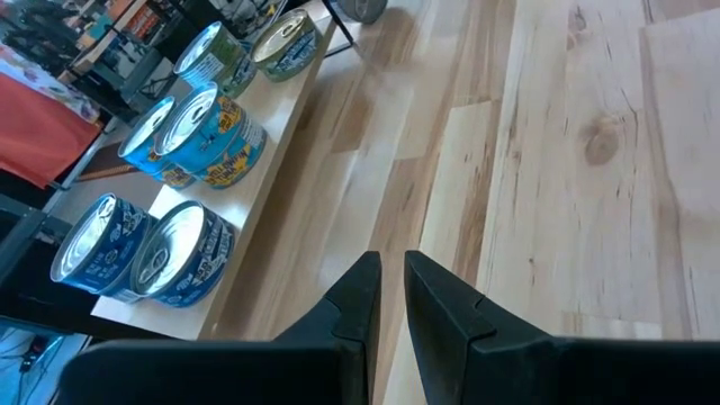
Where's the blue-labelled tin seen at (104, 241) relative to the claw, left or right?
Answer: left
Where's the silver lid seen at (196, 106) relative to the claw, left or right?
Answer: left
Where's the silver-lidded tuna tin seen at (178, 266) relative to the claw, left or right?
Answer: left
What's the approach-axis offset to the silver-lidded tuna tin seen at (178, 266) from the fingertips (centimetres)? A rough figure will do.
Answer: 14 cm
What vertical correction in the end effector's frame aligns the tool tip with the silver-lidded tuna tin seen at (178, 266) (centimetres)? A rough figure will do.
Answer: 8 cm down
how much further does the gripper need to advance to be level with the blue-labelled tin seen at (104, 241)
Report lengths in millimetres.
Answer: 178 mm
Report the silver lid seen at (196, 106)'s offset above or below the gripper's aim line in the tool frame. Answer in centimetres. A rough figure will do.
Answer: 3 cm up
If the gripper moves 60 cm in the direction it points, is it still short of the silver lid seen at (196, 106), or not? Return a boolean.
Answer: false
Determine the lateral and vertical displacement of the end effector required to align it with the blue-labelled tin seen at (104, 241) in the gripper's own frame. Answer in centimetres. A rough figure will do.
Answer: 23 cm left and 8 cm down
